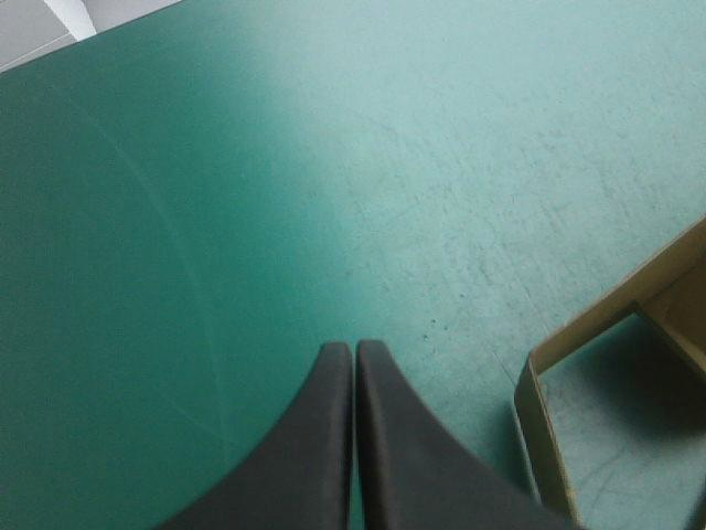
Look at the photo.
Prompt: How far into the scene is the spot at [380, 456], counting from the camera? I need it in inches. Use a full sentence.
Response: From the lens, the spot at [380, 456] is about 3.0 inches away.

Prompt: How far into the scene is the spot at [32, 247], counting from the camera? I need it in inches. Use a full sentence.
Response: From the lens, the spot at [32, 247] is about 19.8 inches away.

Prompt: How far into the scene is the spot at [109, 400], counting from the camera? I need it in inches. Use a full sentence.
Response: From the lens, the spot at [109, 400] is about 17.2 inches away.

